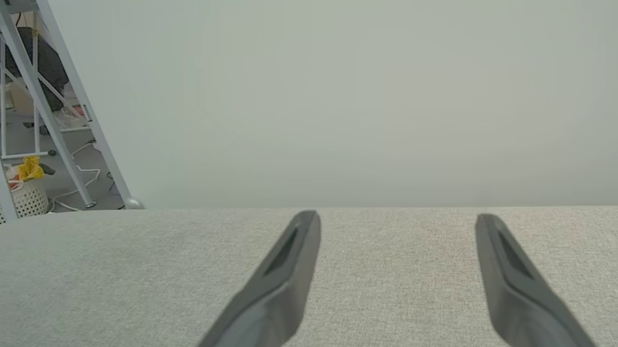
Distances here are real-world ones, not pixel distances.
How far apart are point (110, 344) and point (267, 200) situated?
0.472 m

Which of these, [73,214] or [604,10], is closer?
[604,10]

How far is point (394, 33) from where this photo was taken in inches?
22.59

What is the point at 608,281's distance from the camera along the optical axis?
0.938 ft

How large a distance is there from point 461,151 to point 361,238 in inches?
11.61

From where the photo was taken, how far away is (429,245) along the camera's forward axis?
15.05 inches

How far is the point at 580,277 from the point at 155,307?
1.222 ft

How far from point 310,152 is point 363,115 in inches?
4.98

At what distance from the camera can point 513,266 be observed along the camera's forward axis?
0.080 metres

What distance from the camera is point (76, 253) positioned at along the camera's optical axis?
50.0 centimetres

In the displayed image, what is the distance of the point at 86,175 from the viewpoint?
1.910 m

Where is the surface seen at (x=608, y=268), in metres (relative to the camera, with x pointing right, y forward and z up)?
(0.261, 0.300, -0.084)

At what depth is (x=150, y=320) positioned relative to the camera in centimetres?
35.7

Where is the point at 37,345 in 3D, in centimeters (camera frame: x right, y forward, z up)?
(-22.4, 36.2, -14.4)

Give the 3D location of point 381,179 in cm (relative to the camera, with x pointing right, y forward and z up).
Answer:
(12.9, 69.1, -1.2)

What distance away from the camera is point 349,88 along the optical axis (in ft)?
2.094

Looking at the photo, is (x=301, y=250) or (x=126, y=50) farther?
(x=126, y=50)

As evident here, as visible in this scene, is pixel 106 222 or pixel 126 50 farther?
pixel 126 50

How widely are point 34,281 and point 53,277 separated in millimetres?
21

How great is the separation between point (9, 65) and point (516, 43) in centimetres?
264.3

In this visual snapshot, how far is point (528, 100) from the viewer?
541 mm

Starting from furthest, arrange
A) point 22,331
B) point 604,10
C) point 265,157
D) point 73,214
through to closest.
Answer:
1. point 265,157
2. point 73,214
3. point 604,10
4. point 22,331

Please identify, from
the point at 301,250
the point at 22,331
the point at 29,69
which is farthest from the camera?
the point at 29,69
